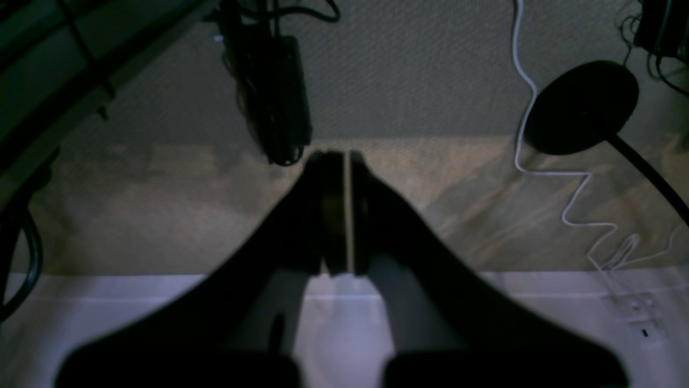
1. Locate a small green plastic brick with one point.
I can't answer that: there isn't a small green plastic brick in the photo.
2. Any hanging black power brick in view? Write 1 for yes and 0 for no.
1
